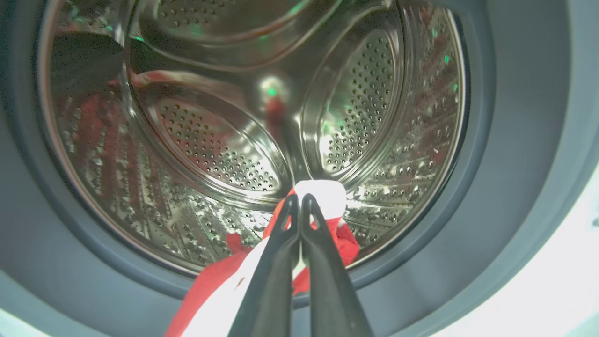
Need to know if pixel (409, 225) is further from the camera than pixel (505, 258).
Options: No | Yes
Yes
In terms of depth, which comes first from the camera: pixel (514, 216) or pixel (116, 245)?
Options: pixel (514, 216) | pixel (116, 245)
pixel (514, 216)
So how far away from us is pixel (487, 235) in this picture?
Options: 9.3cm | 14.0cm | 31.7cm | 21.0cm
14.0cm
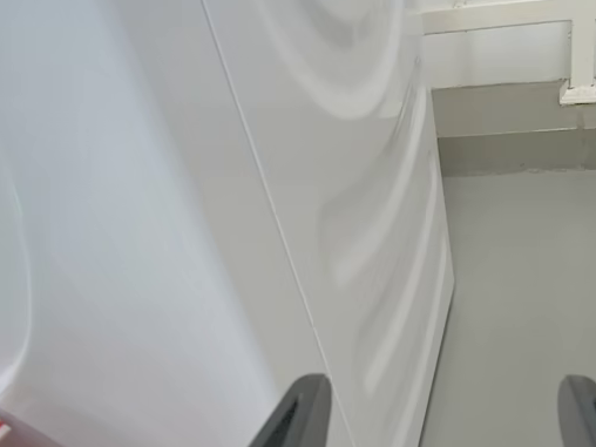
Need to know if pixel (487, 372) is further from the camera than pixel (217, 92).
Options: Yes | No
Yes
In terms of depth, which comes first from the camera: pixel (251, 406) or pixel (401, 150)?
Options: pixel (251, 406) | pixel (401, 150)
pixel (251, 406)
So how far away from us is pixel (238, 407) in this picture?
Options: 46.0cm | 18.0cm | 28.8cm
28.8cm
